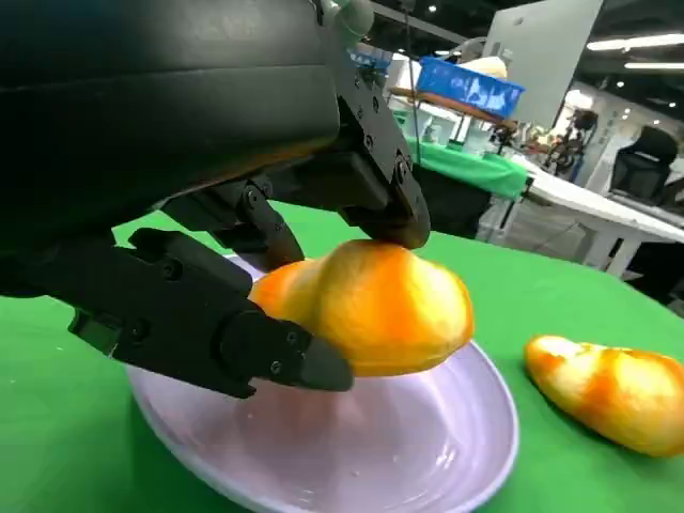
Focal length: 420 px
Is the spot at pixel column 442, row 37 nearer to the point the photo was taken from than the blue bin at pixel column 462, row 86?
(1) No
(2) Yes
(1) No
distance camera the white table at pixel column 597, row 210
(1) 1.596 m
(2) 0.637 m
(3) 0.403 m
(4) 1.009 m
(4) 1.009 m
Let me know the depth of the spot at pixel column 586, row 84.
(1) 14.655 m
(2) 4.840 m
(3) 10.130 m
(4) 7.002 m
(2) 4.840 m
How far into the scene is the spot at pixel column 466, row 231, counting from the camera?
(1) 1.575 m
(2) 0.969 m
(2) 0.969 m
